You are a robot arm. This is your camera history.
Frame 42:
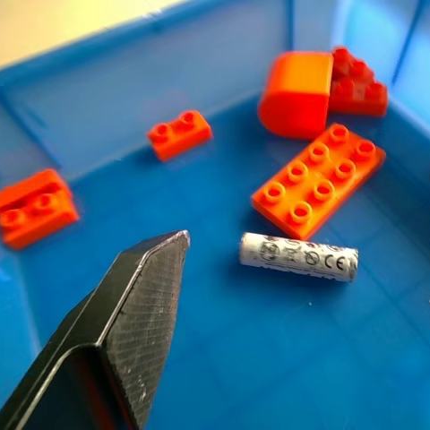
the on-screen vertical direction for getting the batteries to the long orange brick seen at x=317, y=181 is up
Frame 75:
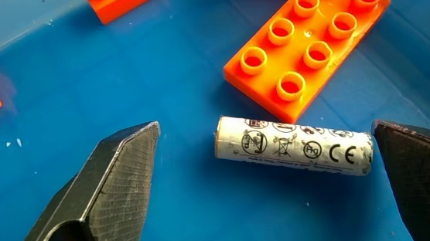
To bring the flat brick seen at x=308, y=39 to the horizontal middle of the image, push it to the left.
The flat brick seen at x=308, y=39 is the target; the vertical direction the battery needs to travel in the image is up.
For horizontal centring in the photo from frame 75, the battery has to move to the left.
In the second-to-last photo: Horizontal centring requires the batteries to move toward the left.
